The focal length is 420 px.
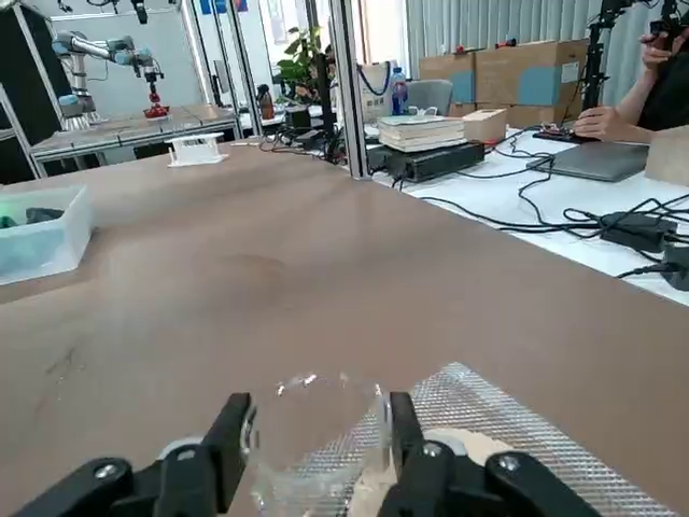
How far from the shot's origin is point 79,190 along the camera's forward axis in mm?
994

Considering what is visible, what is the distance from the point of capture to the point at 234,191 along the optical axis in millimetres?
1172

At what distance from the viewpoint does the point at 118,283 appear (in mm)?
699

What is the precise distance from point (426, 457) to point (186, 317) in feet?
1.734

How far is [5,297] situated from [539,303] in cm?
83.8

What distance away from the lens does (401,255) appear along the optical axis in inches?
26.22

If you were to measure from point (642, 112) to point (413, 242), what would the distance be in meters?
1.128

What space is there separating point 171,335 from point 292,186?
2.198 feet

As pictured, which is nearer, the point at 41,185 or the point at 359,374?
the point at 359,374

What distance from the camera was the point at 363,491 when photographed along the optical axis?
0.430ft

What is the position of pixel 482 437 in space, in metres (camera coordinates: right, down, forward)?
(0.069, 0.090, 0.210)

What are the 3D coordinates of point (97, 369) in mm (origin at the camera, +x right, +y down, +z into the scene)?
(-292, 129, 487)

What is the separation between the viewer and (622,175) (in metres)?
0.898

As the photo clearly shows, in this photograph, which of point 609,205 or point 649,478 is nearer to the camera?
point 649,478

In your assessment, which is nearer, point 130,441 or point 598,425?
point 598,425

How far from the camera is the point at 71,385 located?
1.533 ft

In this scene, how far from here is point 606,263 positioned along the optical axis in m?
0.577

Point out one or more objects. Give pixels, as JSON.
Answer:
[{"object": "small clear beaker", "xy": [314, 422]}]
